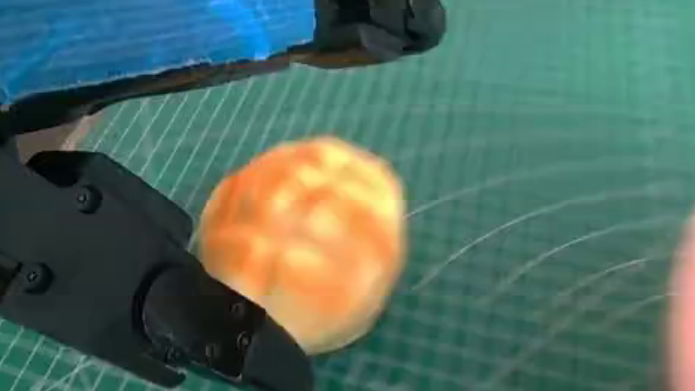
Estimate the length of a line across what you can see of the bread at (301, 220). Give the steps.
Actual size ≈ 6.4 cm
Opposite edges: (240, 170), (390, 293)
Size in pixels = sqrt((390 - 240)^2 + (293 - 170)^2) = 194 px
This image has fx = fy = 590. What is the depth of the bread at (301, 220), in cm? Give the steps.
Distance from the camera = focal length * actual size / size in pixels = 590 * 6.4 / 194 = 19.5 cm
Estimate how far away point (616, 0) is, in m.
0.320
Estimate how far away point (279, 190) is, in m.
0.189
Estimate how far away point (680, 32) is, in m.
0.301
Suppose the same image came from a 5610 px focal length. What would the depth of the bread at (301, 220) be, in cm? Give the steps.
Distance from the camera = focal length * actual size / size in pixels = 5610 * 6.4 / 194 = 185.1 cm
